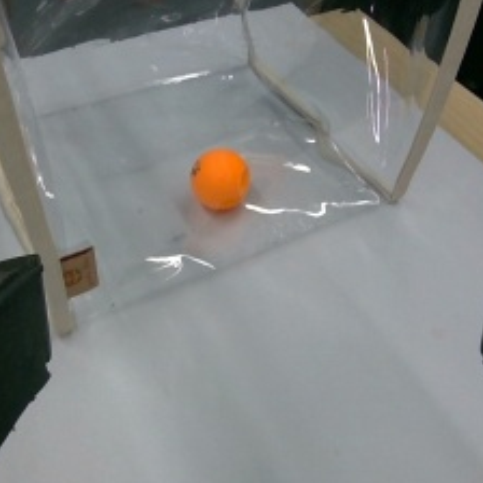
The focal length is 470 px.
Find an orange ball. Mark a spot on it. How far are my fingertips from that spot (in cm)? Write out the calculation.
Where the fingertips would meet: at (262, 272), depth ≈ 11.2 cm
Orange ball: at (221, 177), depth ≈ 29.8 cm
Forward = object depth - fingertip depth = 29.8 - 11.2 = 18.6 cm
Right of the fingertips ≈ -1.2 cm
Down from the fingertips ≈ -4.9 cm
Total distance = √(forward² + right² + down²) = √(18.6² + (-1.2)² + (-4.9)²) = 19.3 cm
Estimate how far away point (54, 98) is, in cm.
38.9
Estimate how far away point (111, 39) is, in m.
0.45
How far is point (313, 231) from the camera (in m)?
0.32
